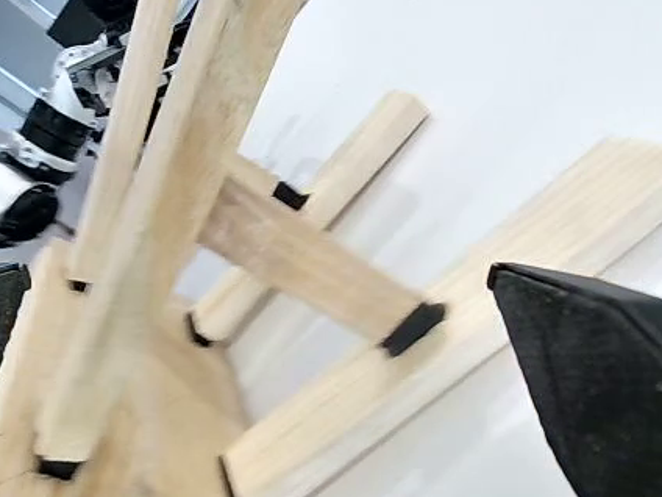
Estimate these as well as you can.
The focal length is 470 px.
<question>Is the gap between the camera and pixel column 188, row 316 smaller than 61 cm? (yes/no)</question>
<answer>Yes.</answer>
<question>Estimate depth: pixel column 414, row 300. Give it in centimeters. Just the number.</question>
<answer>20.8</answer>
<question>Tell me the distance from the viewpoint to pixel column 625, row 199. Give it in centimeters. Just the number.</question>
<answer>19.2</answer>
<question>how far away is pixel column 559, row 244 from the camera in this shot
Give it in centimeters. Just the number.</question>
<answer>19.7</answer>
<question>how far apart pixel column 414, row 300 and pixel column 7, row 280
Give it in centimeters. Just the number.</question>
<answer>15.8</answer>
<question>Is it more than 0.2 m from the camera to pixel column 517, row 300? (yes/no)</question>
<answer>No.</answer>
